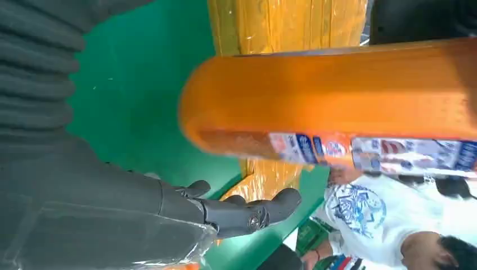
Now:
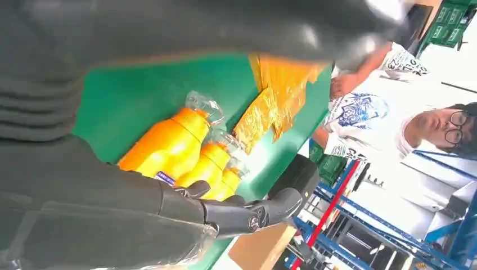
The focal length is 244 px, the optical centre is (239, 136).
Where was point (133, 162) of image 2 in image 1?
hidden
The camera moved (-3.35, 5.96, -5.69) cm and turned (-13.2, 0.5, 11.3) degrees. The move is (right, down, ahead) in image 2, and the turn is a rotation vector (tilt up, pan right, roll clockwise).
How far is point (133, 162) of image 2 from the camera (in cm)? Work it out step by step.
In image 1: hidden, so can't triangulate
Depth: about 28.2 cm
